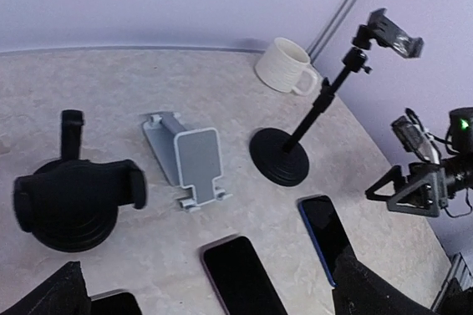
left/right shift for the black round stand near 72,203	7.6 centimetres left
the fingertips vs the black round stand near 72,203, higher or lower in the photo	lower
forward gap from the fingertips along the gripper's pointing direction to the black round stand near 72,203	5.6 centimetres
